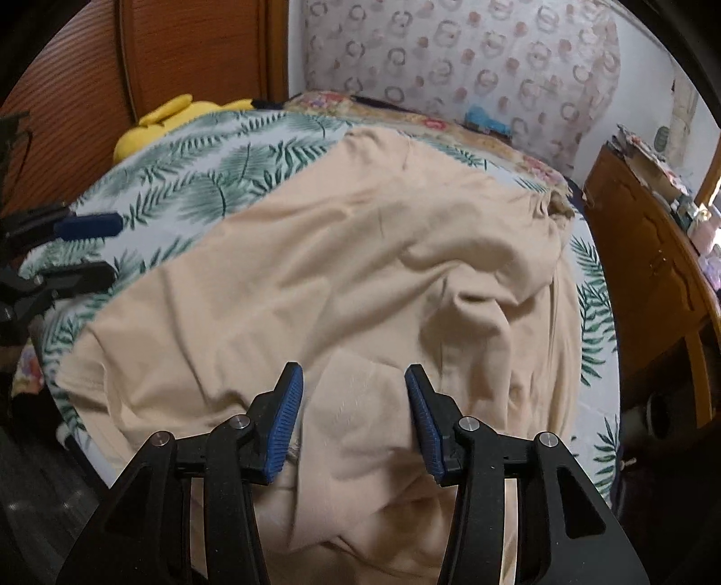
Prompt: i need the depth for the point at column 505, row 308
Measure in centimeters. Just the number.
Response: 13.4

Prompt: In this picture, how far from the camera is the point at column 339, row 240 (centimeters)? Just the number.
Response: 14.8

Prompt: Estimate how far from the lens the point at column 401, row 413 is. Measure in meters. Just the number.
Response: 0.097

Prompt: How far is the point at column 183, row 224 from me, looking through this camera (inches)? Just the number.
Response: 7.9

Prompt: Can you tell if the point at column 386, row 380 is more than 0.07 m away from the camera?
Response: Yep

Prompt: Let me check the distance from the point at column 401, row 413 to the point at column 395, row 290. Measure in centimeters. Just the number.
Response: 6.2

